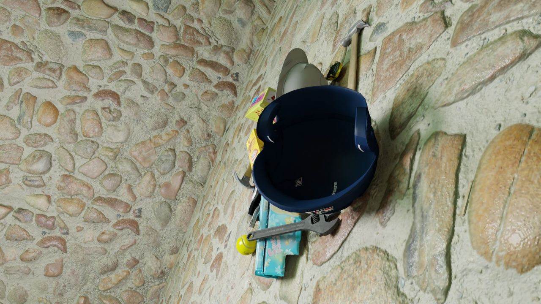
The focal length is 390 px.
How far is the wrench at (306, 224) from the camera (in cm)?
90.1
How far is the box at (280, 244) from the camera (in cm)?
99.5
